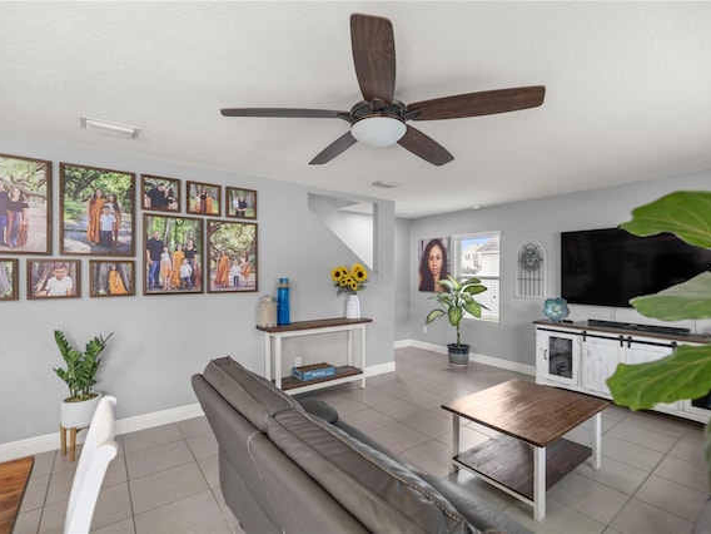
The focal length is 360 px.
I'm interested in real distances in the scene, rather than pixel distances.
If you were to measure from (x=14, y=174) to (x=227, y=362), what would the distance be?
237 centimetres

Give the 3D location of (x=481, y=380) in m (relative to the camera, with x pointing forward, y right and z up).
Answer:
(4.62, 1.61, -1.45)

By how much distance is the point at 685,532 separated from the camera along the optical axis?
1958 mm

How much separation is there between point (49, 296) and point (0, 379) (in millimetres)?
666

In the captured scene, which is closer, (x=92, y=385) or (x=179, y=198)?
(x=92, y=385)

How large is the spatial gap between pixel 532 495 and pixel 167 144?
3.50 meters

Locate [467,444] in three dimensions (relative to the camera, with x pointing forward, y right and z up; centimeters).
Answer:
(298, 92, -146)

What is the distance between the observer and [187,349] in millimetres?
3460

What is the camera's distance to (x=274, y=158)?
3257 mm

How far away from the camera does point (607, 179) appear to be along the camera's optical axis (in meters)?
3.88

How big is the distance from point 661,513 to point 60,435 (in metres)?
4.16

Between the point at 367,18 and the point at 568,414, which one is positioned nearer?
the point at 367,18

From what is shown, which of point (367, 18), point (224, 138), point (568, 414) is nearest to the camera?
point (367, 18)

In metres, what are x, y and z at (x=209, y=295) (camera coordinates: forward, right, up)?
(3.59, -1.44, -0.28)

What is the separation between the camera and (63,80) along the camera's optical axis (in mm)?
1959

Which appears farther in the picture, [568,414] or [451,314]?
[451,314]

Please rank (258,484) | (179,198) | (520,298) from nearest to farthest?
(258,484), (179,198), (520,298)

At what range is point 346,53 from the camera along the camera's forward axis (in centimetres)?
173

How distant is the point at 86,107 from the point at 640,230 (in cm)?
286

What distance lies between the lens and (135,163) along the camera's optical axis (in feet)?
10.6

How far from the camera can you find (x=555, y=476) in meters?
2.23

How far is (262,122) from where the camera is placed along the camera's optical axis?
2.48 metres

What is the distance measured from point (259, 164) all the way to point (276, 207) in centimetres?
65
